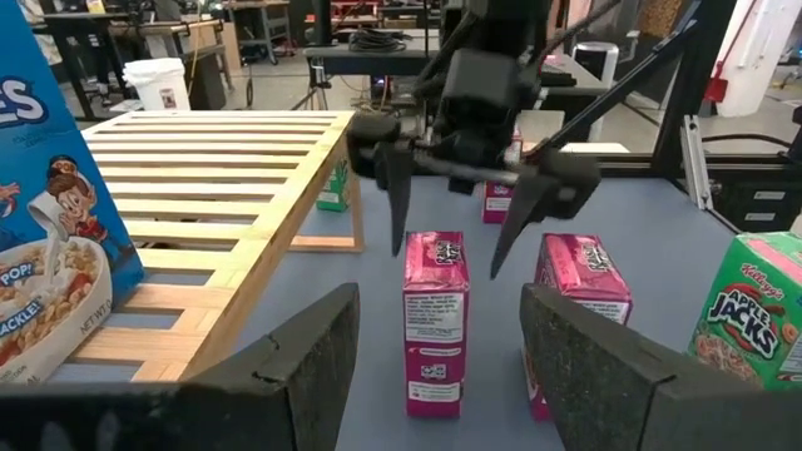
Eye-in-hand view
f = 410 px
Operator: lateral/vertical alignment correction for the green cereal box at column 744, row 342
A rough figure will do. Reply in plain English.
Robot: Move 9 inches right and 5 inches down to align with the green cereal box at column 744, row 342.
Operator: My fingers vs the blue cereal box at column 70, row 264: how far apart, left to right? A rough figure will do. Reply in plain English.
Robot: Around 5 inches left.
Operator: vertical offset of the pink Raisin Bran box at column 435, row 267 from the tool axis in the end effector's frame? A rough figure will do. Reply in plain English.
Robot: The up/down offset of the pink Raisin Bran box at column 435, row 267 from the tool axis, in the end effector's frame, is 2 inches down.
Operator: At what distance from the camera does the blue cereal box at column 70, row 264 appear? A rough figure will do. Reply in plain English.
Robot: Close to 5 inches.
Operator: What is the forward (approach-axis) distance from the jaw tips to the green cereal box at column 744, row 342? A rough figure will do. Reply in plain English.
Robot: Around 6 inches forward.
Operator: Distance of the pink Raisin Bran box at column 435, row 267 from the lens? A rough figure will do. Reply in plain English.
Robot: 10 inches, roughly.
